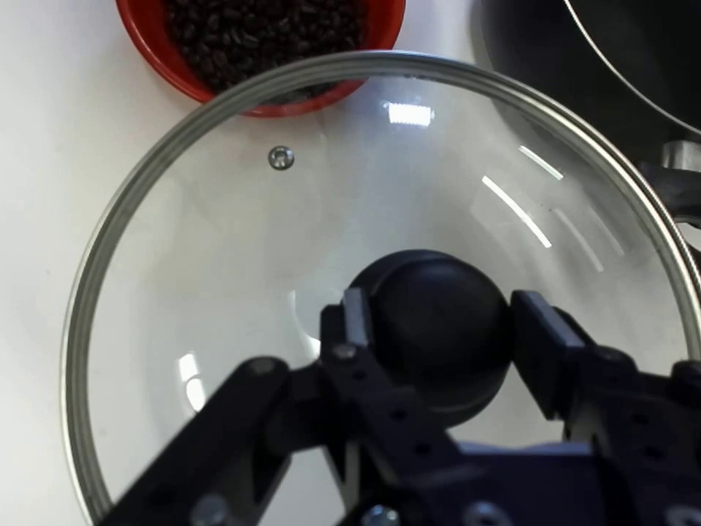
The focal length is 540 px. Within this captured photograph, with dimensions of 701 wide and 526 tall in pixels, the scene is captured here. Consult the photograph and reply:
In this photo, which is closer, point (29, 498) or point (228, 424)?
point (228, 424)

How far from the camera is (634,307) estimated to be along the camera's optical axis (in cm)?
22.7

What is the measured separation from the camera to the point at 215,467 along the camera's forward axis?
91mm

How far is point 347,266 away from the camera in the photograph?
21.8cm

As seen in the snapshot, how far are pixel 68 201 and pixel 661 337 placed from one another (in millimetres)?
322

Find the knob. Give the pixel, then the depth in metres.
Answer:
[437,315], 0.159 metres

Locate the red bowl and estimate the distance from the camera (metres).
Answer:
(160, 48), 0.297 metres

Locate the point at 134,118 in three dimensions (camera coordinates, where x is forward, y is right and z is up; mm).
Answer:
(333, -135, 91)

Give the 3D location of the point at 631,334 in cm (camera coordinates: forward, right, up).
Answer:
(22.6, 11.7, -3.0)

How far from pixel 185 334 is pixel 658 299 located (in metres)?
0.194

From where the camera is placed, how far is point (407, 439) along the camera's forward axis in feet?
0.302

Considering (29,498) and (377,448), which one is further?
(29,498)

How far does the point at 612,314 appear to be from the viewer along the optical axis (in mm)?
228

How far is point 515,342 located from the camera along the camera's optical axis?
164 mm

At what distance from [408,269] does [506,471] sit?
3.22 inches

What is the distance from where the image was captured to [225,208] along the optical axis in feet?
0.718

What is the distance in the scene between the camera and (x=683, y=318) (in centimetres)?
22.2

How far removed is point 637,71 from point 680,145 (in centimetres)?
13.7

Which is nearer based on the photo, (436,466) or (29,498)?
(436,466)
